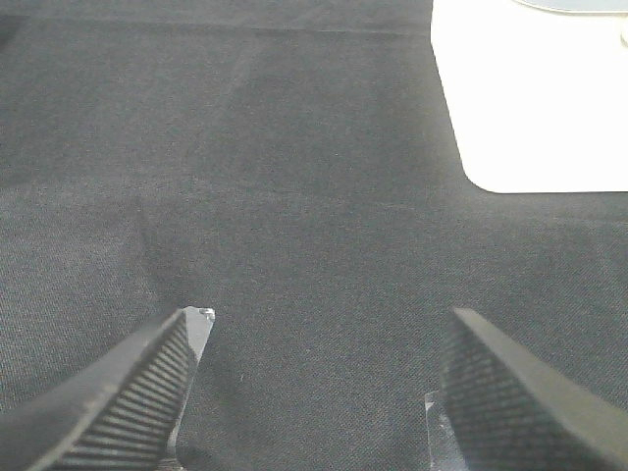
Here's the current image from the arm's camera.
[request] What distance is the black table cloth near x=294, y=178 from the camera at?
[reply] 48.6 centimeters
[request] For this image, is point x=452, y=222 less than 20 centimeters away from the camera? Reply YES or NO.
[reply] NO
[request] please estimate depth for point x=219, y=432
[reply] 33.7 centimeters
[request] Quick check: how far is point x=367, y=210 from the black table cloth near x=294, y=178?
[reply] 8.2 centimeters
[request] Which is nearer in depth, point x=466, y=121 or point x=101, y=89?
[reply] point x=466, y=121
